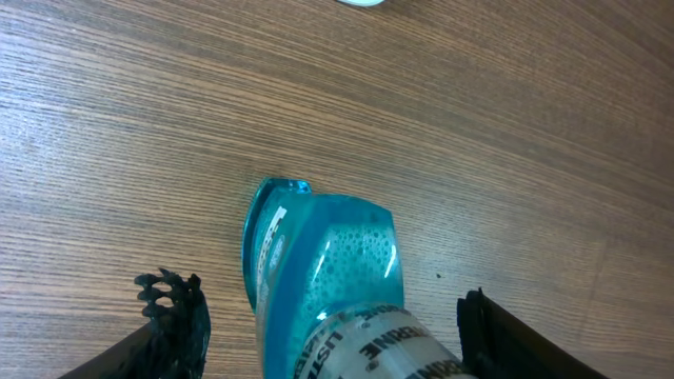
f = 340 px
What distance is the bottle at (320, 262) from the camera at in centimetres? Roughly is fine. -> 9 cm
